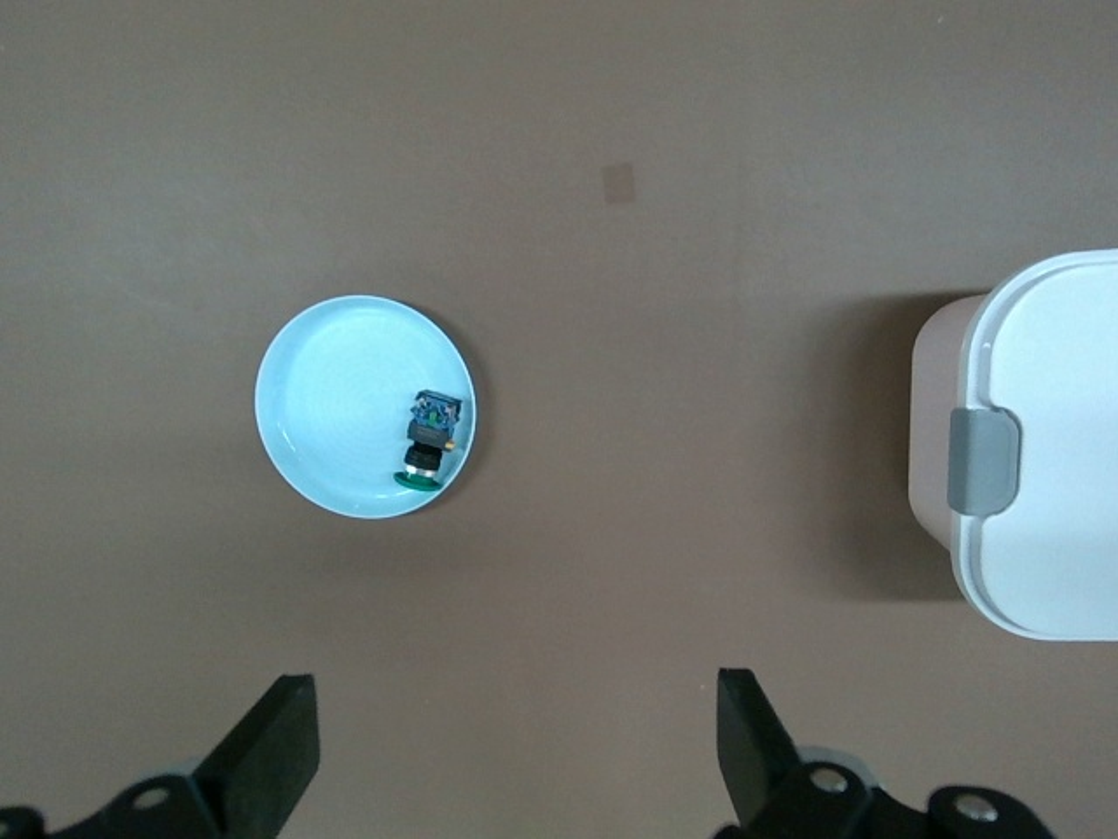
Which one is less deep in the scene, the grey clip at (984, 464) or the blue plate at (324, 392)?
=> grey clip
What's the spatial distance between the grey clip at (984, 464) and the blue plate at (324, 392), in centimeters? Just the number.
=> 48.6
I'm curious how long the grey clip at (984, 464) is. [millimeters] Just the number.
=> 66
